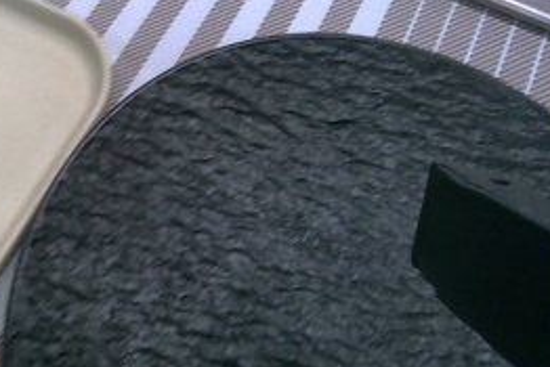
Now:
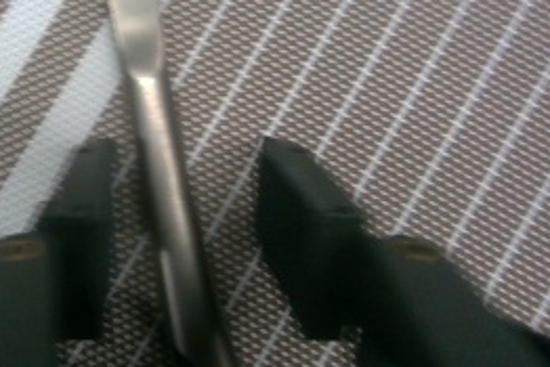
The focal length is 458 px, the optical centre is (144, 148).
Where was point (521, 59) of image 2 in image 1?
out of view
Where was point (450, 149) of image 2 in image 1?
out of view
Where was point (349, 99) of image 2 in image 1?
out of view
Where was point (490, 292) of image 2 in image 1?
out of view
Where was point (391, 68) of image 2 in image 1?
out of view
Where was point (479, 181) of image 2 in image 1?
out of view
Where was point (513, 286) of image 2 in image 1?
out of view
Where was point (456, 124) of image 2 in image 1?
out of view
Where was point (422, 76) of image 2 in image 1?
out of view
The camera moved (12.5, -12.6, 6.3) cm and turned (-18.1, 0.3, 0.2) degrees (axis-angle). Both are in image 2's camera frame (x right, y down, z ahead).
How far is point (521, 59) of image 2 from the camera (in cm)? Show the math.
In image 1: out of view, so can't triangulate
Depth by eye ≈ 11.2 cm
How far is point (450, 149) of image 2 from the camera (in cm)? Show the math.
In image 1: out of view, so can't triangulate
Depth by eye ≈ 11.0 cm
